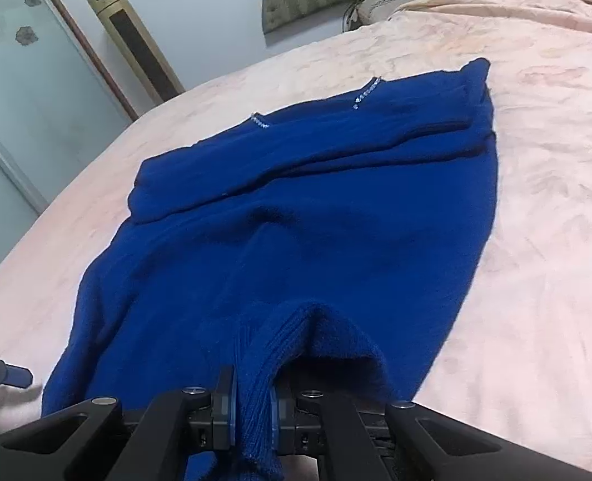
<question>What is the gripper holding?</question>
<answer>A fold of blue knitted fabric</answer>
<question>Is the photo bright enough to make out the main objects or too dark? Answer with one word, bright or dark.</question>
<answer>Bright</answer>
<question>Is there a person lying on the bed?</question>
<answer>No, there is nobody on the bed.</answer>
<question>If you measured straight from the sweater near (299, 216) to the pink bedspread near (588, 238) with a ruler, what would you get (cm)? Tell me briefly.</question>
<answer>I get 20.3 centimetres.</answer>
